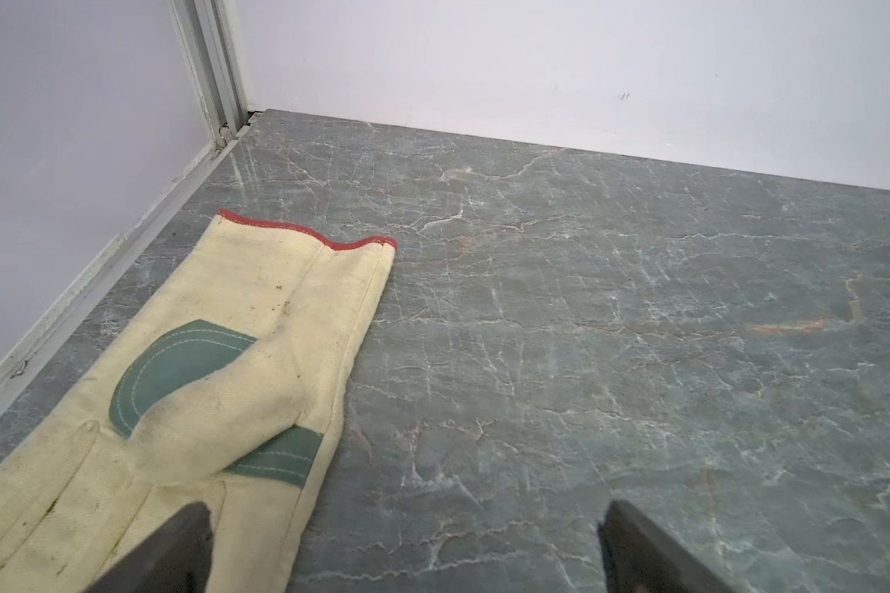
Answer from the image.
Q: How far do the fingertips need to slide left or right to match up with the beige glove? Measure in cm. Leave out the unit. Use signs: + is right.
A: -8.5
Q: how far ahead of the gripper tips is the beige glove along its axis
Measure in cm. Leave out the unit.
A: 7.1
